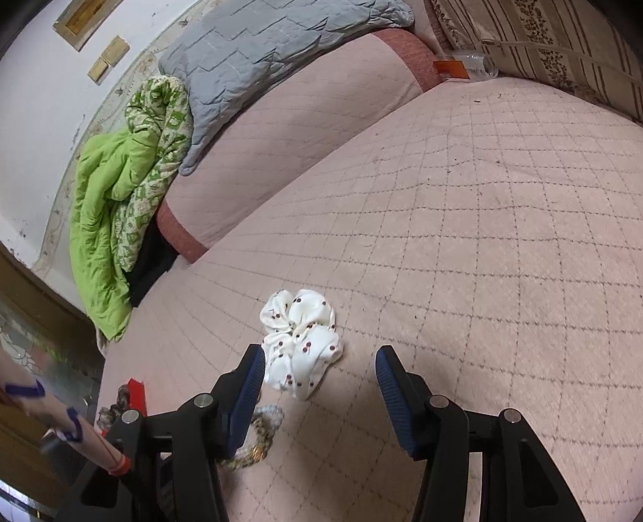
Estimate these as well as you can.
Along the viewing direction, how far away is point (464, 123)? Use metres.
0.287 metres.
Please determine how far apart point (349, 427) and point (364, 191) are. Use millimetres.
264 millimetres.
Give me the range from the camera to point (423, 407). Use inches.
2.7 inches.
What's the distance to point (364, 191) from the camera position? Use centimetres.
32.0 centimetres.
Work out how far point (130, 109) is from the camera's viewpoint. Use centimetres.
45.1 centimetres.
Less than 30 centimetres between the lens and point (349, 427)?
Yes.
